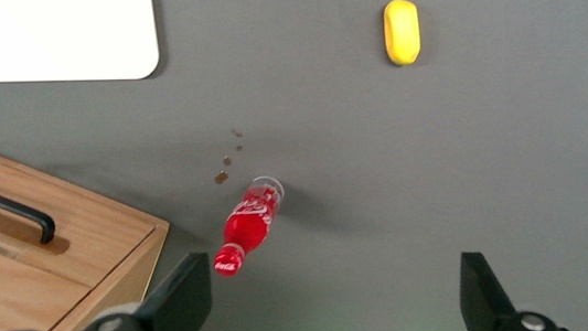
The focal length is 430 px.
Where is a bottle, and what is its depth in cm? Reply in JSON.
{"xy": [249, 220], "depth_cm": 51.0}
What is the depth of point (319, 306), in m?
0.678
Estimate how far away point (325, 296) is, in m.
0.674
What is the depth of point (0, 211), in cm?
51.8
